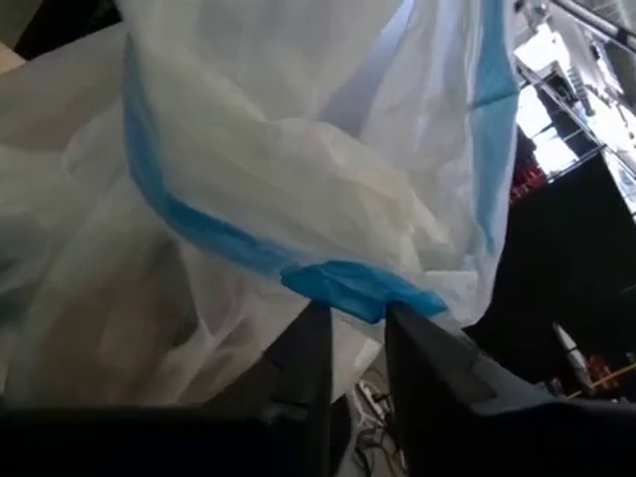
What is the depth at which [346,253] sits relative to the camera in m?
0.095

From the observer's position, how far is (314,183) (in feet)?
0.309

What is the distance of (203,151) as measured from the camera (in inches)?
3.63

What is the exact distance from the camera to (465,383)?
61 mm

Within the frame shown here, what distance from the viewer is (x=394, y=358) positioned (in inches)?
3.43

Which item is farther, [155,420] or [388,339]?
[388,339]

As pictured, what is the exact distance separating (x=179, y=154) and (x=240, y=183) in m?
0.015

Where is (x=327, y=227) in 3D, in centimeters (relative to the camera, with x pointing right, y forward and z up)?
(0.2, 9.5, 0.3)

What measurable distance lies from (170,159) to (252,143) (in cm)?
1.8

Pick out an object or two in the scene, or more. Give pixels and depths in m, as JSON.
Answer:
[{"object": "bag", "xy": [281, 172], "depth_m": 0.093}]

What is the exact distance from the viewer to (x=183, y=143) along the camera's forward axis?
3.61 inches

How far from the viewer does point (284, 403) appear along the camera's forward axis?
5.6 centimetres

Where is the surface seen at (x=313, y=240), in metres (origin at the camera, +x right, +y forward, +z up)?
(-0.001, 0.094, 0.000)

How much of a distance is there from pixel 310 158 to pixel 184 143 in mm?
28

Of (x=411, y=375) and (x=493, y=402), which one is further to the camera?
(x=411, y=375)

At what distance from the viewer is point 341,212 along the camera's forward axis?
3.75 inches

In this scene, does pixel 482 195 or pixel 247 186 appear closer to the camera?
pixel 247 186

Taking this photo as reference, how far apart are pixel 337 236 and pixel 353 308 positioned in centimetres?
1.7
